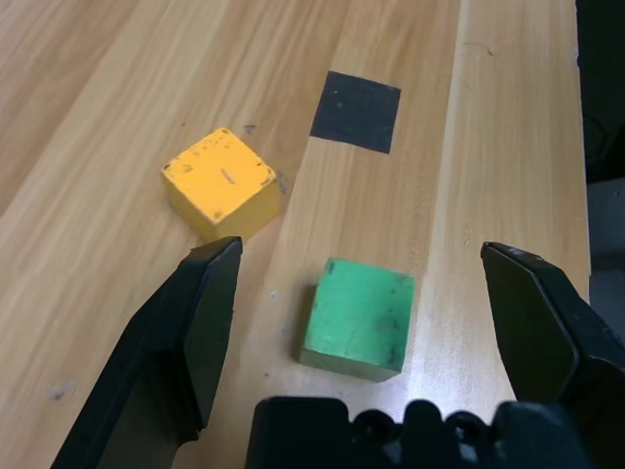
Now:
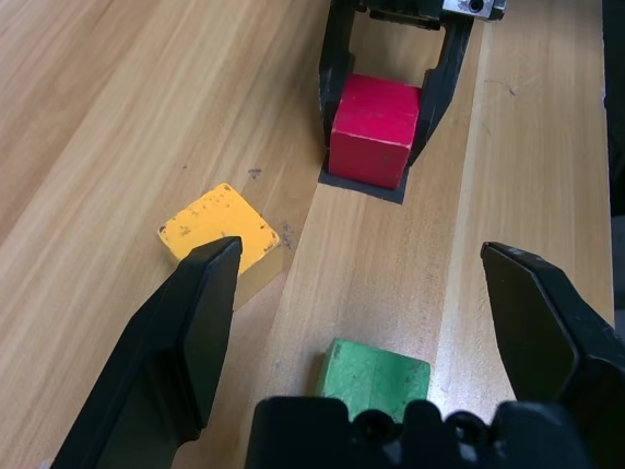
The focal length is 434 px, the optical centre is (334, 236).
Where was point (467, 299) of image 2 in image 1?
[451, 235]
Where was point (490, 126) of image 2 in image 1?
[470, 83]
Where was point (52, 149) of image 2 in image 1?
[58, 110]
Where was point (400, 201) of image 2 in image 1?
[387, 151]
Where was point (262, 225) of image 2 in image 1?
[259, 163]
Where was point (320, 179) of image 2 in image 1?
[312, 133]
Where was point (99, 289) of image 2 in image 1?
[108, 233]
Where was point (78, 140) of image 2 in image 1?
[82, 102]
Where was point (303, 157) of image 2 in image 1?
[295, 114]
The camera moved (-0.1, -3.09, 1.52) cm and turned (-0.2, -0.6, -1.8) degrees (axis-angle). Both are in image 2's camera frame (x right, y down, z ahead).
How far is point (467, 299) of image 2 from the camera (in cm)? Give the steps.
In image 1: (451, 235)
Lens distortion: small
Without the rotation = (451, 235) rotated by (0.2, 0.6, 1.8) degrees = (456, 237)
Disparity in y = 237 − 299 = -62 px
Pixels from centre = 237 − 236 = 1 px
Depth = (focal length × move down − pixels from centre × move ahead) / disparity = (434 × (-3.09) − 1 × 1.52) / (-62) = (-1341.06 − 1.52) / (-62) = -1342.58 / (-62) = 21.7 cm
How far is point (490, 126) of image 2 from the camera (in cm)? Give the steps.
In image 1: (470, 83)
Lens distortion: small
Without the rotation = (470, 83) rotated by (0.2, 0.6, 1.8) degrees = (480, 85)
Disparity in y = 85 − 126 = -41 px
Pixels from centre = 85 − 236 = -151 px
Depth = (focal length × move down − pixels from centre × move ahead) / disparity = (434 × (-3.09) − (-151) × 1.52) / (-41) = (-1341.06 − (-229.52)) / (-41) = -1111.54 / (-41) = 27.1 cm
